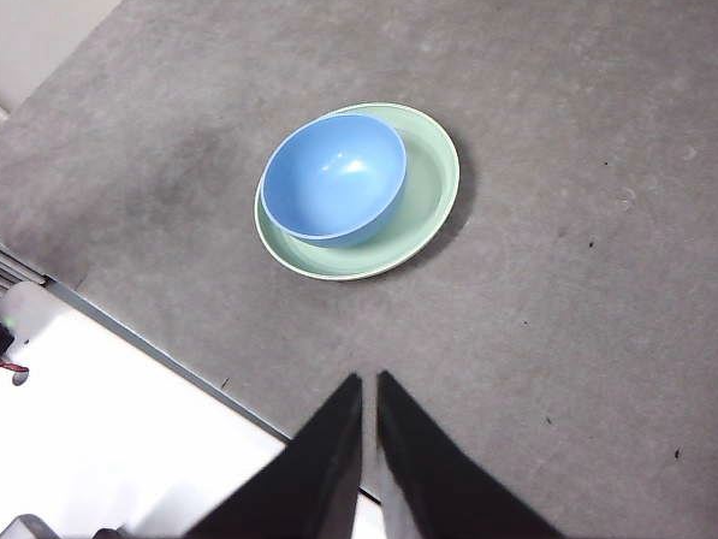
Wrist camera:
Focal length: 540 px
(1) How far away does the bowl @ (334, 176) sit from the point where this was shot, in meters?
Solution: 0.527 m.
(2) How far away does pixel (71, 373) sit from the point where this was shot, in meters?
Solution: 0.521 m.
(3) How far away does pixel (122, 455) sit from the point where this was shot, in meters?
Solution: 0.467 m.
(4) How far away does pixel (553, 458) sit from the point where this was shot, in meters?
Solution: 0.376 m.
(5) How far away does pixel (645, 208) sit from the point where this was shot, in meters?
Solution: 0.439 m.
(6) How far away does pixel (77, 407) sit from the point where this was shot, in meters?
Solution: 0.502 m.
